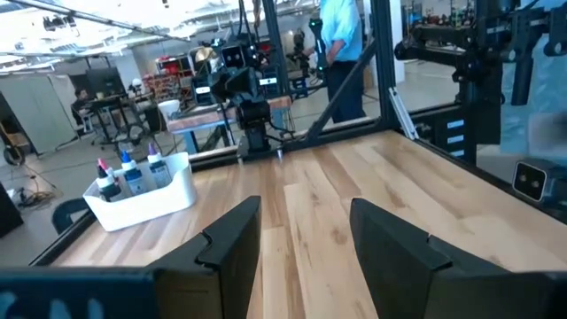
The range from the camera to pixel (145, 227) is 542mm.
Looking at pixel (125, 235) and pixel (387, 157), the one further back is pixel (387, 157).
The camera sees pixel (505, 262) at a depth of 301mm.
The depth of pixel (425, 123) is 805mm.
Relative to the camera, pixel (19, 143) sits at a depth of 3858mm.
